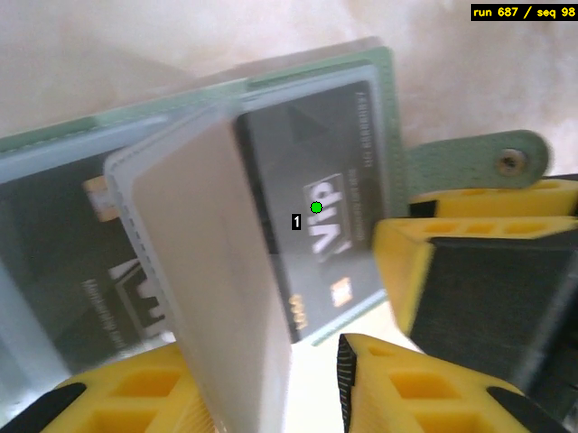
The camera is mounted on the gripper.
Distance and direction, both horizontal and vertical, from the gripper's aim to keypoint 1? Right 0.4 inches and up 0.8 inches
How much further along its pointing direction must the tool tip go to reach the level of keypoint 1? 1.8 inches
